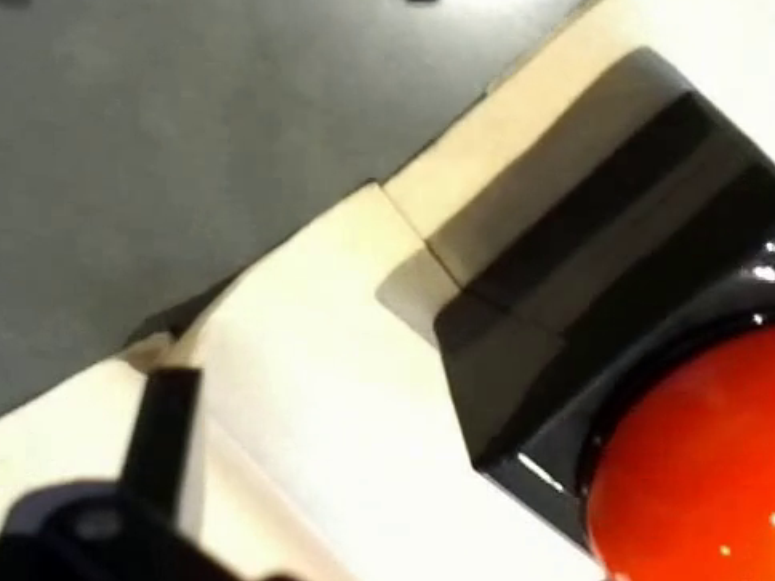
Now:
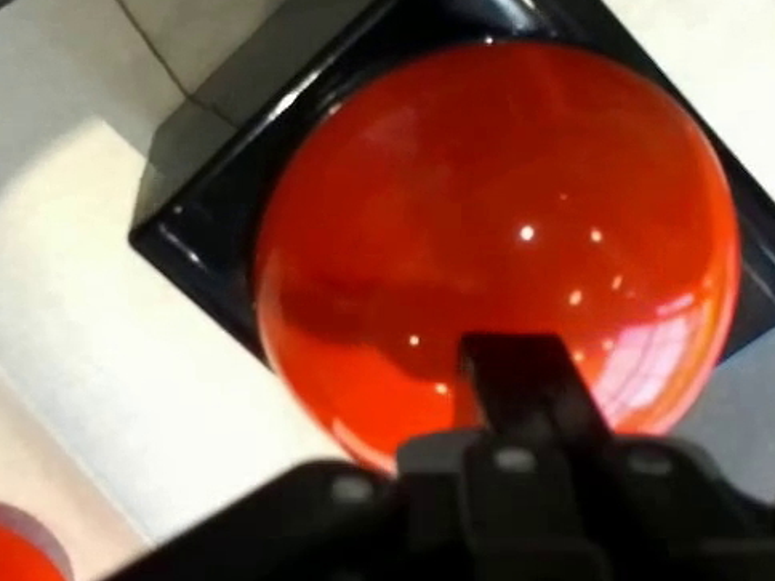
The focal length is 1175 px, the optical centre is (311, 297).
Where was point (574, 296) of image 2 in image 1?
out of view
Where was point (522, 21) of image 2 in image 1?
out of view
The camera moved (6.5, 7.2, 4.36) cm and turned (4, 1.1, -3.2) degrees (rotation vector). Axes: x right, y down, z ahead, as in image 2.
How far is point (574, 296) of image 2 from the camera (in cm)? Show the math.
Match in image 1: out of view, so can't triangulate
Depth by eye ~ 18.1 cm
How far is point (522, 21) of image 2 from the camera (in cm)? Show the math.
Match in image 1: out of view, so can't triangulate
Depth by eye ~ 20.6 cm
